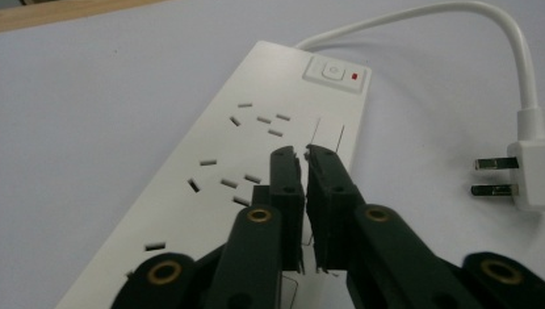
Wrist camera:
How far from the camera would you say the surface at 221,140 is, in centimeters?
Approximately 14.8 cm
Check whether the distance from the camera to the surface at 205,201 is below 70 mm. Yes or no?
No
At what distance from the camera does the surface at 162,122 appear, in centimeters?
Approximately 18.6 cm
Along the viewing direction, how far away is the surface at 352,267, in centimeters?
Approximately 7.5 cm
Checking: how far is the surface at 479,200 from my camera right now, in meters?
Approximately 0.162 m
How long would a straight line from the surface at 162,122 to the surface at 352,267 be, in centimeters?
Approximately 15.3 cm
